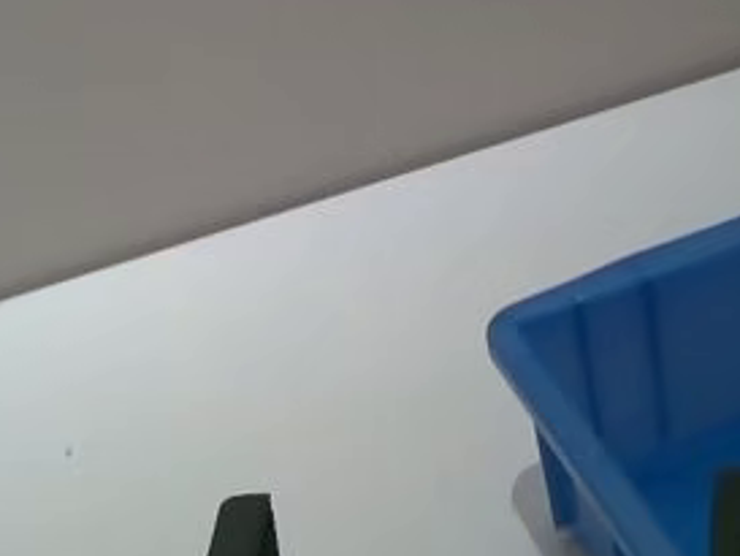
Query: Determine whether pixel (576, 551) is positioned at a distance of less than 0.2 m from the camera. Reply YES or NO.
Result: NO.
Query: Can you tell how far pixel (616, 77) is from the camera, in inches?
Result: Looks like 21.8 in.
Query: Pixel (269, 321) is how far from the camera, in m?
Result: I'd estimate 0.452 m.
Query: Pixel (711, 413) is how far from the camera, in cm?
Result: Depth: 33.0 cm.
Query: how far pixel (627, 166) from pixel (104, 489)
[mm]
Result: Roughly 272 mm.
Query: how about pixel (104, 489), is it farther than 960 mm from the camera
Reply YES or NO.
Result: NO.
